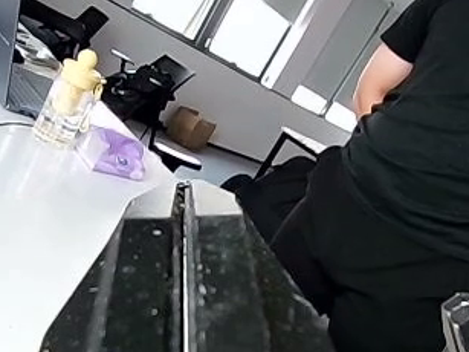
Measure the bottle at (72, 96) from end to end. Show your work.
True span ≈ 18.0 cm
Opposite edges: (50, 141), (94, 54)
Span in pixels = √((94 − 50)² + (141 − 54)²) = 97 px
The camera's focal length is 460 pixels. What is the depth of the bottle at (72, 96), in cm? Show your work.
Distance from the camera = focal length × true span ÷ span in pixels = 460 × 18.0 ÷ 97 = 85.4 cm
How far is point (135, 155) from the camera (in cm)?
91.9
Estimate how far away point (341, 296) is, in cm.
87.9
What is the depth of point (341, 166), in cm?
90.7
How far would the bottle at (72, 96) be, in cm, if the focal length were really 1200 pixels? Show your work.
Distance from the camera = focal length × true span ÷ span in pixels = 1200 × 18.0 ÷ 97 = 222.7 cm
